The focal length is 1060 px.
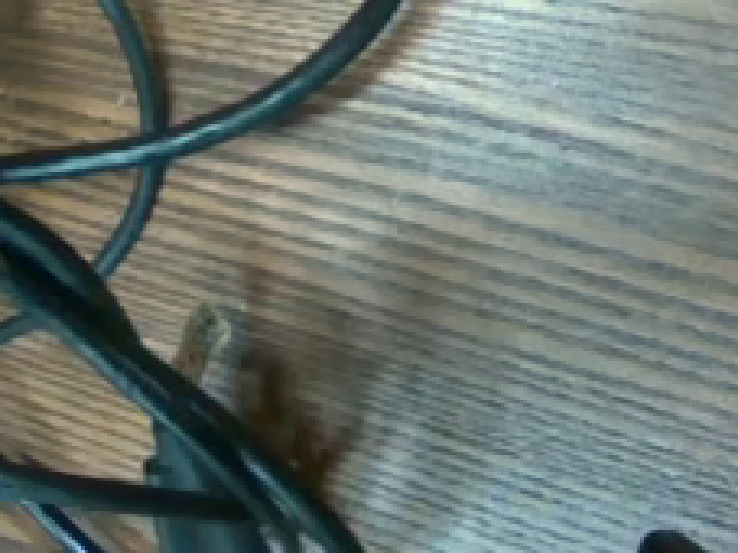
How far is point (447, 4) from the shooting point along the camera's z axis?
6.91 inches

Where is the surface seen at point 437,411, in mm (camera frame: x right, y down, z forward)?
(12, 24, 193)

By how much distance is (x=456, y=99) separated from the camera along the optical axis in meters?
0.18

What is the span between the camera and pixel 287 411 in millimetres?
201

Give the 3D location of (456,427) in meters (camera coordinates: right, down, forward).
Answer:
(0.015, 0.026, 0.192)

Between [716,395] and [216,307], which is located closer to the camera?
[716,395]

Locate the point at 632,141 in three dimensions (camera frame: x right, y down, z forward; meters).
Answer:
(0.042, -0.022, 0.172)

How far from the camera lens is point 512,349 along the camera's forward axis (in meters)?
0.19

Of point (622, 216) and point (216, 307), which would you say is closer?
point (622, 216)

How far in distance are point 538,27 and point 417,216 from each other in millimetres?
38

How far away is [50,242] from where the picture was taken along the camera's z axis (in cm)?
16.9

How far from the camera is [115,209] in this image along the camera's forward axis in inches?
7.98

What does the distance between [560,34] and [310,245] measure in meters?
0.06

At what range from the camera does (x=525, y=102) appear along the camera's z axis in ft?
0.58

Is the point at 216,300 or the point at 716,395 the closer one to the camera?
the point at 716,395

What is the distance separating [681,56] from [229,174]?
0.08m

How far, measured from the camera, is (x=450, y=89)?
179 mm

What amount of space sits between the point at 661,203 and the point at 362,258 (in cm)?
5.2

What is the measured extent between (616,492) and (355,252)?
0.06 metres

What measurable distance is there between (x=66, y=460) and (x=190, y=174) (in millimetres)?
69

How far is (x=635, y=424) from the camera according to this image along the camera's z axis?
18.3 centimetres
